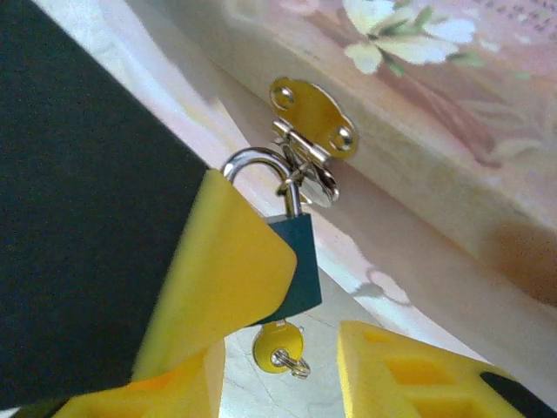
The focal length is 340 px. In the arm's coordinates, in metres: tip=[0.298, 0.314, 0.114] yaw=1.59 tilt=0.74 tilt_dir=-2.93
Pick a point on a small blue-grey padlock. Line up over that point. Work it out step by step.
Small blue-grey padlock: pixel (298, 256)
Spot straight below the gripper: (310, 320)
Gap right in the image ≈ 0.007 m (as if seen from straight overhead; perspective puts the point's pixel left of the landing spot)
Gap up in the image ≈ 0.020 m
Image right, in the arm's axes = (cos(yaw), sin(yaw)) = (cos(1.59), sin(1.59)) = (-0.019, 1.000)
Image up, in the arm's axes = (-sin(yaw), cos(yaw)) = (-1.000, -0.019)
Move = gap right × image right + gap up × image up = 0.007 × (-0.019, 1.000) + 0.020 × (-1.000, -0.019) = (-0.020, 0.007) m
Target = tip + move = (0.298, 0.314) + (-0.020, 0.007) = (0.278, 0.321) m
Length of the move = √((-0.020)² + 0.007²) = 0.021 m
Lined up before moving (within 0.02 m)? 0.021 ≥ 0.02, so no
